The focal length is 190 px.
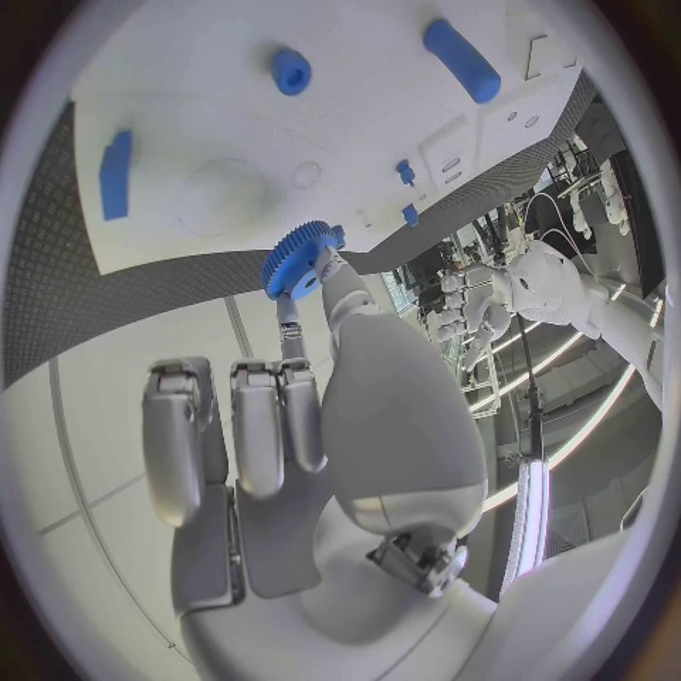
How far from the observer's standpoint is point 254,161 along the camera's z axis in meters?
0.094

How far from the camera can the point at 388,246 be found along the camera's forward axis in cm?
41.4

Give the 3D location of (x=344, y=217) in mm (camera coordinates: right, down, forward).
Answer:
(13, -120, 215)

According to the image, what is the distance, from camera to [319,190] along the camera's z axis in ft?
0.496

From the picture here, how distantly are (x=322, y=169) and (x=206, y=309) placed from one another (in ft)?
2.511

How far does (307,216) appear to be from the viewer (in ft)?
0.591

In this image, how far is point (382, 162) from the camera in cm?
14.5

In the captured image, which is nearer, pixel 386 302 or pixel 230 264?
pixel 230 264

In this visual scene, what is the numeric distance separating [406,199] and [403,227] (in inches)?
4.59

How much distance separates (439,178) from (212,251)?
265 mm

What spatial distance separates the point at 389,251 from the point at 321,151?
15.33 inches

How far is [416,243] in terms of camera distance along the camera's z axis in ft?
1.610

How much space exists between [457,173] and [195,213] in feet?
0.955

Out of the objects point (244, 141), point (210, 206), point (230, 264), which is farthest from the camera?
point (230, 264)

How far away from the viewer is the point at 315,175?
0.430 feet

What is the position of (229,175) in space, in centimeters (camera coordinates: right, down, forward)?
(-6.6, -8.3, 9.3)

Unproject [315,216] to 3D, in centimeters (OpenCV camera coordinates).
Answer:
(-1.9, -10.6, 18.7)

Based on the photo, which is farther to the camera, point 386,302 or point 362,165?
point 386,302

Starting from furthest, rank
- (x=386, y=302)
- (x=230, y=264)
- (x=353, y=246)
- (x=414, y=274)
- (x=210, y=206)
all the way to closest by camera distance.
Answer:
(x=414, y=274) > (x=386, y=302) > (x=353, y=246) > (x=230, y=264) > (x=210, y=206)

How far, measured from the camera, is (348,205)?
19.2cm

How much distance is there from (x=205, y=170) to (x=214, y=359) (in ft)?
2.434

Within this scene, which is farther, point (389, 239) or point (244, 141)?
point (389, 239)

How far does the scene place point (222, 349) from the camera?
0.715 metres
